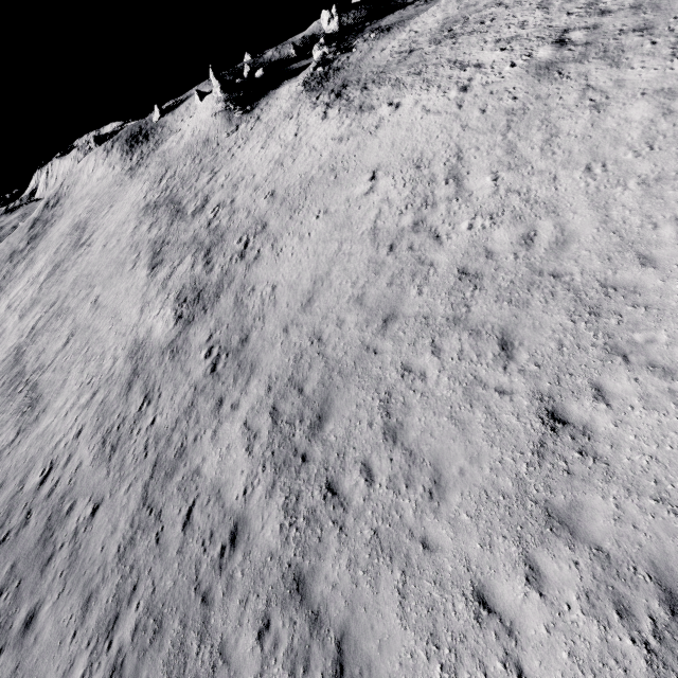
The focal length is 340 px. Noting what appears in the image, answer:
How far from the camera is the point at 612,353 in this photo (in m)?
8.07

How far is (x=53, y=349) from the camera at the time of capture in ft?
81.1

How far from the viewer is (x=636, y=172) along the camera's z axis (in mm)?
10633

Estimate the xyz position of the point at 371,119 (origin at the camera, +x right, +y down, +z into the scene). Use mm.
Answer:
(2213, -15056, 23219)

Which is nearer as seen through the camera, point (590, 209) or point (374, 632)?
point (374, 632)

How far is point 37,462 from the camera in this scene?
52.4ft

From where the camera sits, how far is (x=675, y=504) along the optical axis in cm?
602

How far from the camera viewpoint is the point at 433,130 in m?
18.3

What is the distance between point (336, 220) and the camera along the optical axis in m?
17.6

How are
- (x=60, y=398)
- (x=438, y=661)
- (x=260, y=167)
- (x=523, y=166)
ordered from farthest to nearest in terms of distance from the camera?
(x=260, y=167)
(x=60, y=398)
(x=523, y=166)
(x=438, y=661)

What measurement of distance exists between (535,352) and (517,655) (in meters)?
6.35

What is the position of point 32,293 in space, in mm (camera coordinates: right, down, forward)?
(-35452, -5205, 39188)

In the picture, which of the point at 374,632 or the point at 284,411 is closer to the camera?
the point at 374,632

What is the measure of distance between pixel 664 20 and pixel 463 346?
655 inches

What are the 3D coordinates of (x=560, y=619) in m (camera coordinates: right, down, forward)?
(3.78, 4.77, 5.77)

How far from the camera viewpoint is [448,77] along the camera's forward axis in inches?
828

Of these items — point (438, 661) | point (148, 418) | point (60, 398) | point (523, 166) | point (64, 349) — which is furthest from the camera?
point (64, 349)

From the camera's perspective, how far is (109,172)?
61.9 metres

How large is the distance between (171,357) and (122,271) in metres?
16.0

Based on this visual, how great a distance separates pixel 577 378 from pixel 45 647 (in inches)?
628

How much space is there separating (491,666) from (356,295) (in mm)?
10964

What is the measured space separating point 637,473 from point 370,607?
5.94 metres

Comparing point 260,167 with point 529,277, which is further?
point 260,167
